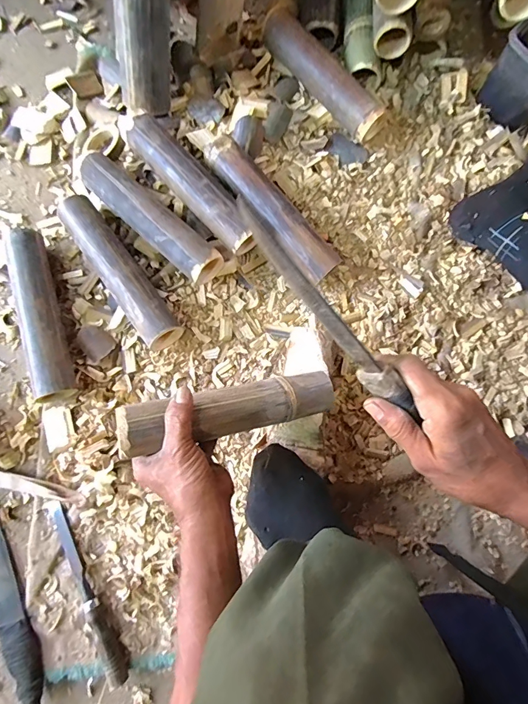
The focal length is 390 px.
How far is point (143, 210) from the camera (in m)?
0.57
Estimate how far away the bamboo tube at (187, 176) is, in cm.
60.7
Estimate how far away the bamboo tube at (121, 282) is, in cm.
59.0
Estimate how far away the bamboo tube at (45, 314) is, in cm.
57.8
